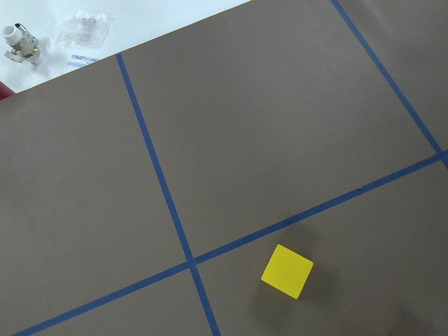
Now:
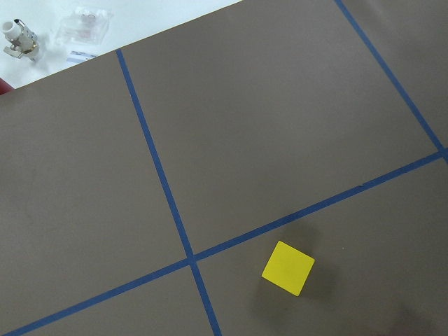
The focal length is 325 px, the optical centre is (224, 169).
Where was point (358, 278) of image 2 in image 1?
[357, 281]
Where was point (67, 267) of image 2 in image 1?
[68, 271]
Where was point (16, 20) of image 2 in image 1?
[17, 25]
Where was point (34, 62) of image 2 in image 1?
[35, 66]
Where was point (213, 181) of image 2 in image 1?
[212, 185]
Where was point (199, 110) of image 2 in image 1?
[198, 114]
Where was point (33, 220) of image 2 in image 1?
[34, 224]
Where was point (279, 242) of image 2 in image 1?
[278, 245]
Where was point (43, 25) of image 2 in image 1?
[44, 29]
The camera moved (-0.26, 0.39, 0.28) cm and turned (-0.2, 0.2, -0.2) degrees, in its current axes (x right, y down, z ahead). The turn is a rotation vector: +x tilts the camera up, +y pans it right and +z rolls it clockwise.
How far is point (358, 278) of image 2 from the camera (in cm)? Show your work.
In image 1: (357, 281)
Lens distortion: small
Without the rotation = (357, 281) rotated by (0.2, -0.2, 0.2) degrees = (355, 280)
Shift in x = 355 − 358 = -3 px, too small to triangulate
Depth ≈ 42.5 cm
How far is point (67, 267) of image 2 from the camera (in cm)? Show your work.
In image 1: (68, 271)
Lens distortion: small
Without the rotation = (68, 271) rotated by (0.2, -0.2, 0.2) degrees = (66, 269)
Shift in y = 269 − 267 = 2 px, too small to triangulate
Depth ≈ 46.7 cm
